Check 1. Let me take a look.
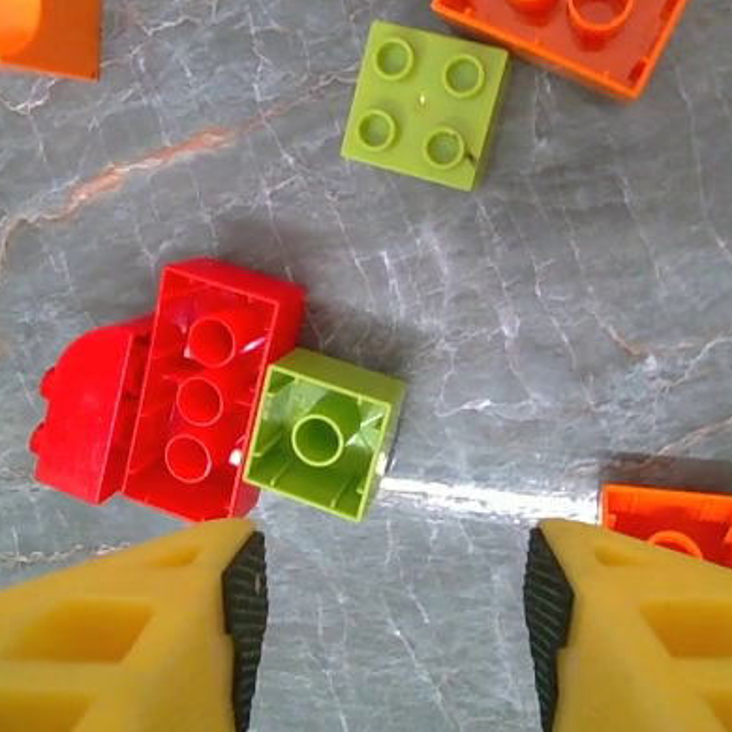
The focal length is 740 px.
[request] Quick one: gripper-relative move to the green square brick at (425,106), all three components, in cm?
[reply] Right: 0.7 centimeters, up: 3.5 centimeters, forward: 9.5 centimeters
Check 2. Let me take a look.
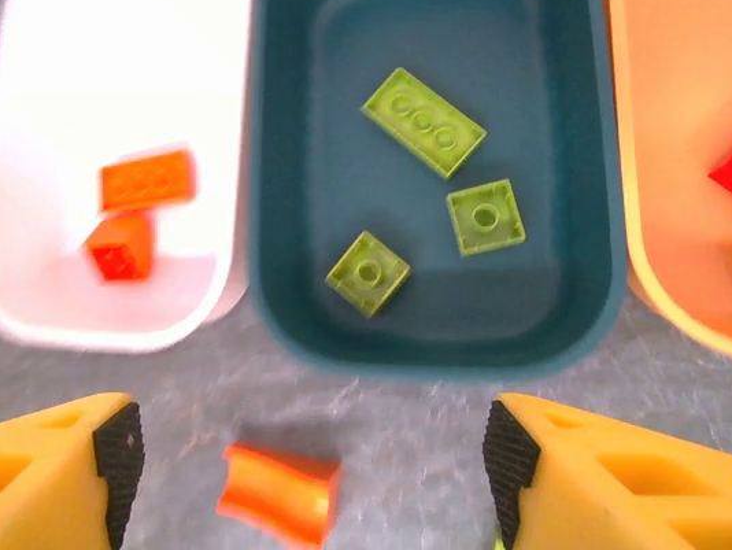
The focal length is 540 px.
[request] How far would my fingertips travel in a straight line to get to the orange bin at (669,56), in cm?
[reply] ~29.1 centimeters
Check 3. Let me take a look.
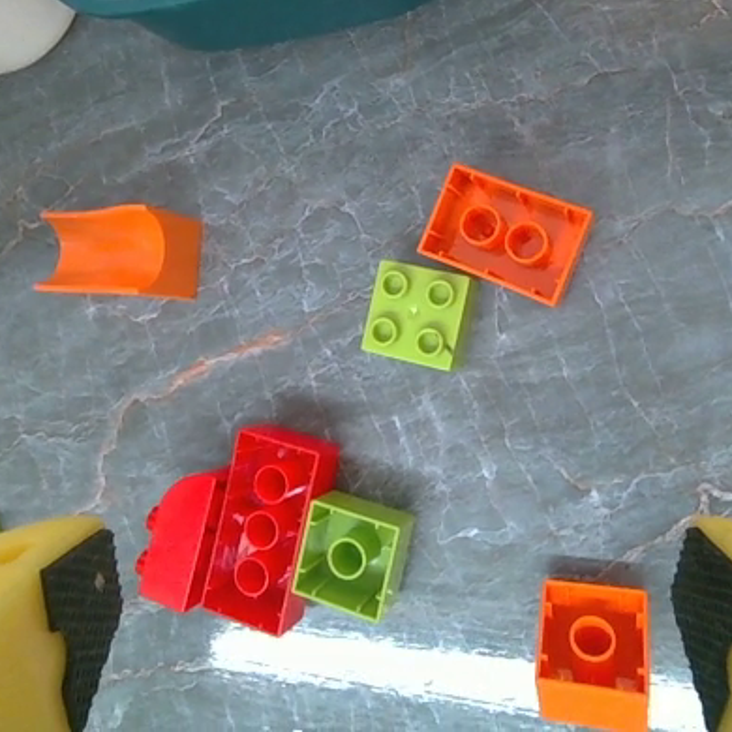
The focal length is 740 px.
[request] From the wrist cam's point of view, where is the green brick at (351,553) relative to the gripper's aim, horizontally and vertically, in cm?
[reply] Left: 1.4 centimeters, down: 11.8 centimeters
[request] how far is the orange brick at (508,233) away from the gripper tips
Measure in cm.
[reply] ~15.2 centimeters
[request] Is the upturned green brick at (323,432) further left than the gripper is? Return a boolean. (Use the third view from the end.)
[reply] True
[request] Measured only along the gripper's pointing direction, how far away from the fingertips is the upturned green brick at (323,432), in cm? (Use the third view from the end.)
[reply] ~8.1 centimeters
